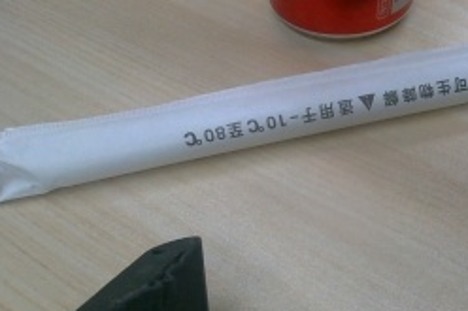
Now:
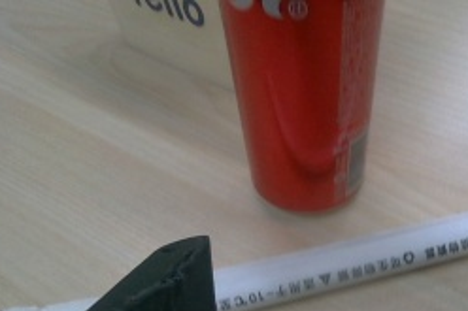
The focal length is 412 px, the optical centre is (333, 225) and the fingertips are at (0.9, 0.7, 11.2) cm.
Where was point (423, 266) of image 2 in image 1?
out of view
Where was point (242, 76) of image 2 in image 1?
out of view
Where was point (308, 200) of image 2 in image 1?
[340, 22]
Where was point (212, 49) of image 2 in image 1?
out of view
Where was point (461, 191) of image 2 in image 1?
out of view
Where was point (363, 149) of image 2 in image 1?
out of view
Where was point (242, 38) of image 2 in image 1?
out of view
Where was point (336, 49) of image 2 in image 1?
out of view
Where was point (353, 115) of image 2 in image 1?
out of view
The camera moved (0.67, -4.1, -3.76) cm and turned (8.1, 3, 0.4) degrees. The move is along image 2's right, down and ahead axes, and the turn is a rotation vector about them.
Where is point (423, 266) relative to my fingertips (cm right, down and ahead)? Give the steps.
Same point in image 1: out of view, so can't triangulate
Estimated depth ≈ 18.3 cm
Right of the camera = (x - centre x) · depth / focal length = (423 - 333) · 18.3 / 412 = 4.0 cm
Down from the camera = (y - centre y) · depth / focal length = (266 - 225) · 18.3 / 412 = 1.8 cm
Offset = (right, down, depth) - fingertips = (4.0, 1.8, 18.3) - (0.9, 0.7, 11.2) = (3.1, 1.1, 7.1) cm
If I closed now, would that point be between the fingertips? no
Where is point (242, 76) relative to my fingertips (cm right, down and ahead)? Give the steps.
Same point in image 1: out of view, so can't triangulate
Estimated depth ≈ 14.6 cm
Right of the camera = (x - centre x) · depth / focal length = (242 - 333) · 14.6 / 412 = -3.2 cm
Down from the camera = (y - centre y) · depth / focal length = (76 - 225) · 14.6 / 412 = -5.3 cm
Offset = (right, down, depth) - fingertips = (-3.2, -5.3, 14.6) - (0.9, 0.7, 11.2) = (-4.1, -6.0, 3.4) cm
If I closed now, would that point be between the fingertips? no
